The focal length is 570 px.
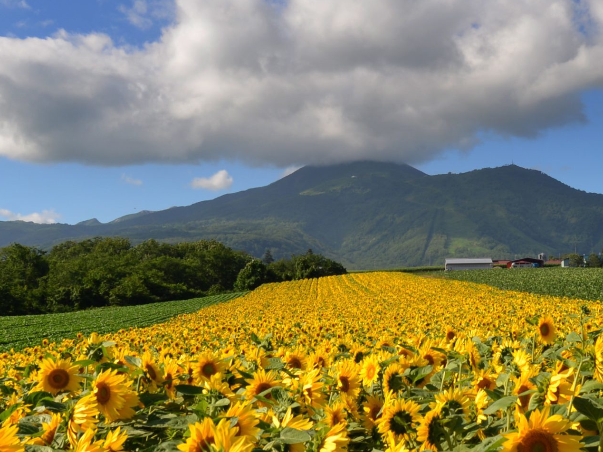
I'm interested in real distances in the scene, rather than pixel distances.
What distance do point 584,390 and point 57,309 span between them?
2845 inches

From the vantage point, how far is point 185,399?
11.7ft

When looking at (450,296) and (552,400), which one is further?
(450,296)

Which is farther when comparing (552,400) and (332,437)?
(552,400)

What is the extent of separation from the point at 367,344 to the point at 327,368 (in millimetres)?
1948

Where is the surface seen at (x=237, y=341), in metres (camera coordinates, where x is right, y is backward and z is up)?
(-0.77, -7.43, -1.48)

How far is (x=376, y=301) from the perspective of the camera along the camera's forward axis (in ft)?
108

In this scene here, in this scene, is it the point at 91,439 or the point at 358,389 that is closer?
the point at 91,439

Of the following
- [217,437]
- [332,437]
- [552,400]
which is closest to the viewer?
[217,437]

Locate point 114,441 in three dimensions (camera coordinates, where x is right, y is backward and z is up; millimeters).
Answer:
(-696, -2277, -822)

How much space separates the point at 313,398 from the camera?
10.1 ft

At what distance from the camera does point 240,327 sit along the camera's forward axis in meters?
10.6

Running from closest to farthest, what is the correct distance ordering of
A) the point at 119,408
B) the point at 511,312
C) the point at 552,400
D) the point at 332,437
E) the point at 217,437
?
the point at 217,437 < the point at 332,437 < the point at 552,400 < the point at 119,408 < the point at 511,312

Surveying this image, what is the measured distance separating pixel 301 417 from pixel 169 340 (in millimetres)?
5749

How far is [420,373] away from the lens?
11.9 feet

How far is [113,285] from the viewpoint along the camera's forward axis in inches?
3086

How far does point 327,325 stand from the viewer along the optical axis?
9526mm

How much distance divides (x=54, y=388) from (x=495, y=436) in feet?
8.39

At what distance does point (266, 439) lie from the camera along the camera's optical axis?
2.37 meters

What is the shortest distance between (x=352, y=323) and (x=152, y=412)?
8.12 metres

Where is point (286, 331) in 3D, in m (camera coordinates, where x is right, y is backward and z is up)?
(-0.17, -8.33, -1.53)

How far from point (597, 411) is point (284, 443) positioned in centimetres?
130

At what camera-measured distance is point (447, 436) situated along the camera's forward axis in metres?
2.56
